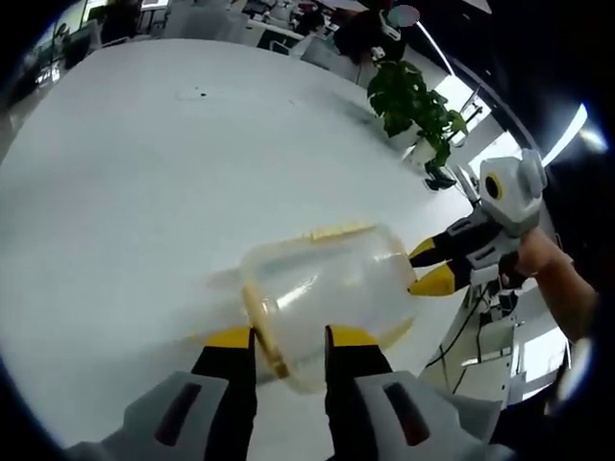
[request] The surface at column 390, row 174 vs the surface at column 349, row 184, which is nearer the lens?
a: the surface at column 390, row 174
b: the surface at column 349, row 184
[reply] b: the surface at column 349, row 184
[request] Based on this photo, what's the distance between the surface at column 244, row 192 and the surface at column 390, row 174?
a: 0.395 meters
b: 0.224 meters
[reply] a: 0.395 meters
[request] Using depth, how far is the surface at column 230, row 308 from the surface at column 349, row 184?
a: 0.283 meters
b: 0.041 meters
c: 0.149 meters
d: 0.079 meters
[reply] a: 0.283 meters
[request] What's the camera's distance to the surface at column 230, row 308?
a: 0.171 meters
b: 0.275 meters
c: 0.107 meters
d: 0.067 meters
[reply] a: 0.171 meters
[request] Depth of the surface at column 265, row 371 from the viewer?
a: 0.596 meters
b: 0.157 meters
c: 0.080 meters
d: 0.306 meters
[reply] b: 0.157 meters
[request] Compare the depth of the surface at column 250, row 87 and the surface at column 244, row 192. Which is farther?
a: the surface at column 244, row 192
b: the surface at column 250, row 87
[reply] b: the surface at column 250, row 87
[request] Say the depth of the surface at column 307, row 77.
a: 1.149 meters
b: 0.602 meters
c: 2.196 meters
d: 4.195 meters
[reply] b: 0.602 meters
[request] What's the straight distance from the surface at column 307, row 77 over to the surface at column 265, row 371?
a: 3.761 meters
b: 0.397 meters
c: 0.840 meters
d: 1.777 meters
[reply] c: 0.840 meters
